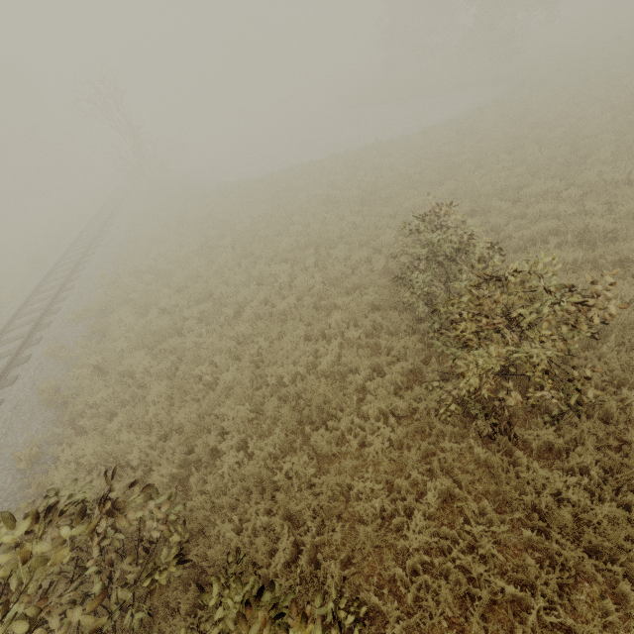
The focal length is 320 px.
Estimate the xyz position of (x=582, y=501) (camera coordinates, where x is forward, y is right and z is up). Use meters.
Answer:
(3.92, 3.29, -2.29)

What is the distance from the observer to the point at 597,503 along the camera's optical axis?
409cm

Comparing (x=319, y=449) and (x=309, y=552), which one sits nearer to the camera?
(x=309, y=552)

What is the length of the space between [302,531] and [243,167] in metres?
28.5

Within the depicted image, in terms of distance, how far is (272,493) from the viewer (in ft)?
17.3

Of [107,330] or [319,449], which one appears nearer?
[319,449]

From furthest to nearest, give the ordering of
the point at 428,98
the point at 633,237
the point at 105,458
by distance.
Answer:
1. the point at 428,98
2. the point at 633,237
3. the point at 105,458

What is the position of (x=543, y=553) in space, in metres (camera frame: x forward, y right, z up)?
(4.07, 2.91, -3.04)

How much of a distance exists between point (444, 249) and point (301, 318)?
4021 millimetres

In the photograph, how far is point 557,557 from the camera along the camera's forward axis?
376cm

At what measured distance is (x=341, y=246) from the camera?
1060cm

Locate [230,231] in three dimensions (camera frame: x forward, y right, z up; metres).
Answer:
(15.25, -4.17, 4.12)

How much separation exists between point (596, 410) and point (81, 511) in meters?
6.87

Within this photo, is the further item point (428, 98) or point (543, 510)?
point (428, 98)

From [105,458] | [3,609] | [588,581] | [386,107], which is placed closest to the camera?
[3,609]

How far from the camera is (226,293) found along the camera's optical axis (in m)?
10.7

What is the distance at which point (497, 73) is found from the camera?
26.2m

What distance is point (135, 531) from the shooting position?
4188mm

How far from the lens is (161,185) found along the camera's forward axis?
27328 millimetres
